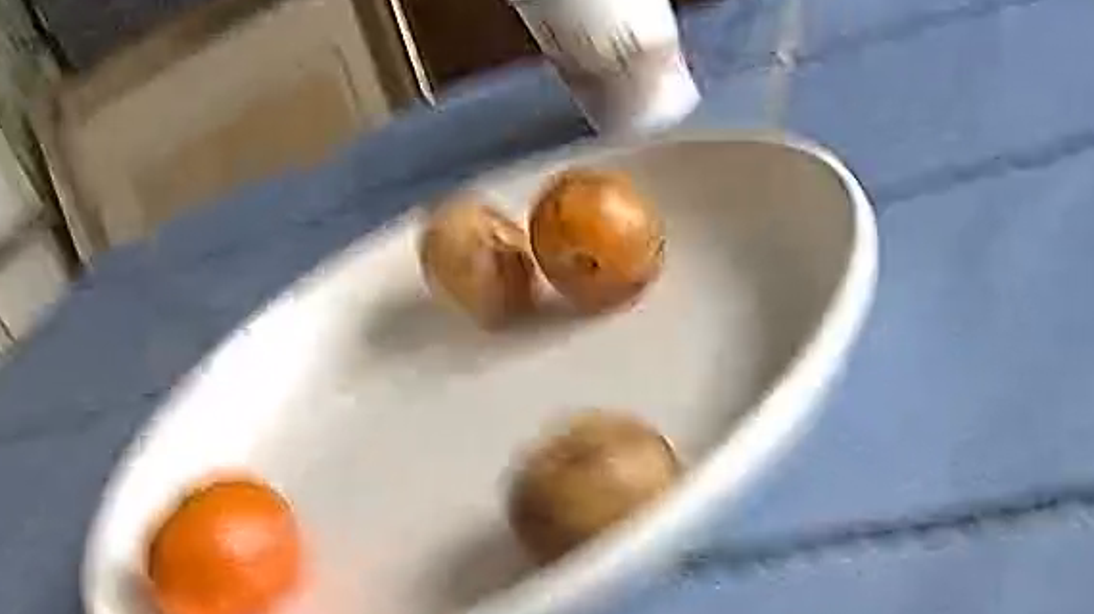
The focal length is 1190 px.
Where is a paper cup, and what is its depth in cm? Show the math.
Position in the image: (607, 41)
Opposite edges: (548, 62), (674, 11)
Span in the image = √((674 - 548)² + (62 - 11)²) = 136 px
Actual span ≈ 6.3 cm
Depth = focal length · actual span / span in the image = 1190 · 6.3 / 136 = 55.1 cm
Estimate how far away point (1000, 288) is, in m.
0.320
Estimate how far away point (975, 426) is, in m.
0.280
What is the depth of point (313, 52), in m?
1.394
